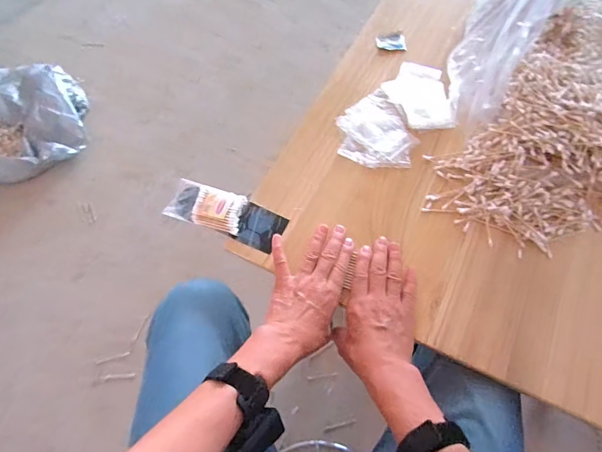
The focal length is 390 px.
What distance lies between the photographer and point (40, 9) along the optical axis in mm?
1551

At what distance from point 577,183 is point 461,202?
0.160 m

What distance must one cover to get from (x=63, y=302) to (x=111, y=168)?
1.439 feet

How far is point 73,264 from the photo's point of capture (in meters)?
1.072

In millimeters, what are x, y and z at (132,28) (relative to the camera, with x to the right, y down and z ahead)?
(-652, -765, 1495)

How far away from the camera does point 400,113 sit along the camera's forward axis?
626mm

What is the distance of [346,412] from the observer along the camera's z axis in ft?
2.971

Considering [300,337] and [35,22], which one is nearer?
[300,337]

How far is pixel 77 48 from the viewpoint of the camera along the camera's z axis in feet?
4.741

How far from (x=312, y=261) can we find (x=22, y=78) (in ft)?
4.293

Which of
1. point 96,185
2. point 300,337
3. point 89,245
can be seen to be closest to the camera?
point 300,337

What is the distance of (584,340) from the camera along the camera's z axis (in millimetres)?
459

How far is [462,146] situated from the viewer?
0.591 m

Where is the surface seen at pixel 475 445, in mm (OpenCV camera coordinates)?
(189, 237, 418)

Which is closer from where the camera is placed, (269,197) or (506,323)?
(506,323)

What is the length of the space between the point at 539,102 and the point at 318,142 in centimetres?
32.4

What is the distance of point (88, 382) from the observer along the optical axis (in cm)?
92.1

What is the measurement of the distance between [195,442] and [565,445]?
3.044 feet

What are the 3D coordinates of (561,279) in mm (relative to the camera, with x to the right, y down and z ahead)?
(333, 68, 494)

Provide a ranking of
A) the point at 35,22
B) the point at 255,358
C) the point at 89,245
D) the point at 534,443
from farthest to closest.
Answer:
the point at 35,22
the point at 89,245
the point at 534,443
the point at 255,358

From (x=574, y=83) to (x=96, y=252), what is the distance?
1137 millimetres

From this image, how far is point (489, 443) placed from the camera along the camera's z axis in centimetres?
41.6

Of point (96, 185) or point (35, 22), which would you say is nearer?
point (96, 185)
